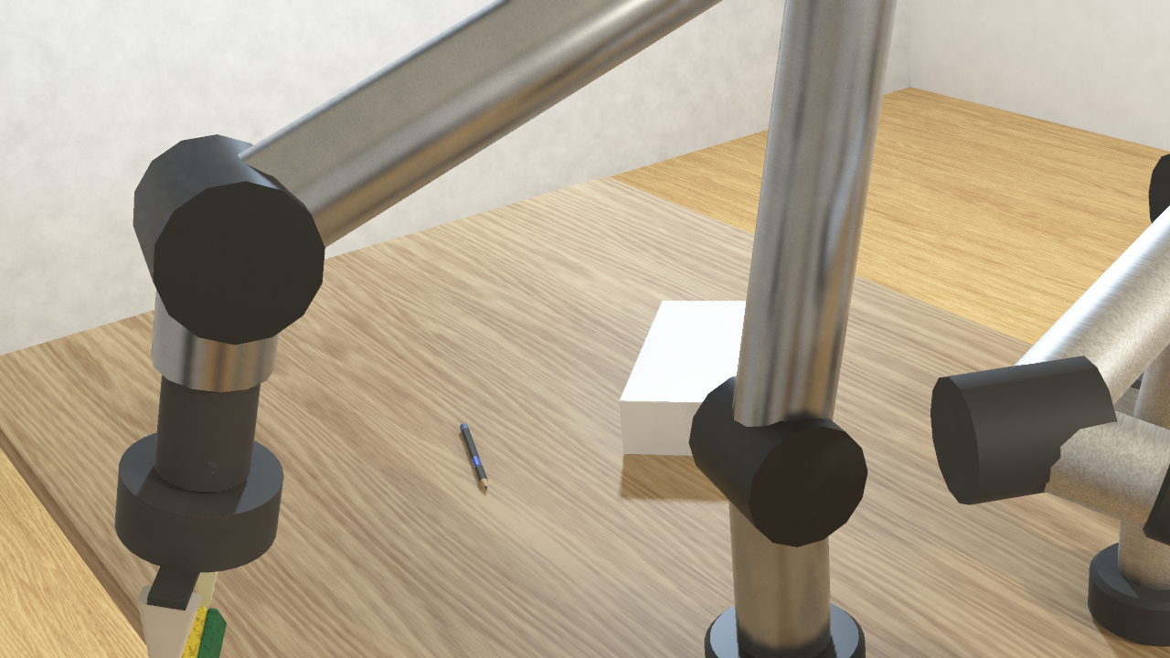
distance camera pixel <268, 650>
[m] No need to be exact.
The camera is 1.14 m from pixel <268, 650>.
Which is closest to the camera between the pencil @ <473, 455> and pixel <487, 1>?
Pretty sure it's the pencil @ <473, 455>.
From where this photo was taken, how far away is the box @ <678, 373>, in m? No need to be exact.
That's 1.38 m.
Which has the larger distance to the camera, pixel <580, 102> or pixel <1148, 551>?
It's pixel <580, 102>.
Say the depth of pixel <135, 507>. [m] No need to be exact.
The camera is 0.81 m from pixel <135, 507>.
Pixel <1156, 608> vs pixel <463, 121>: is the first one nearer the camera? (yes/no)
no
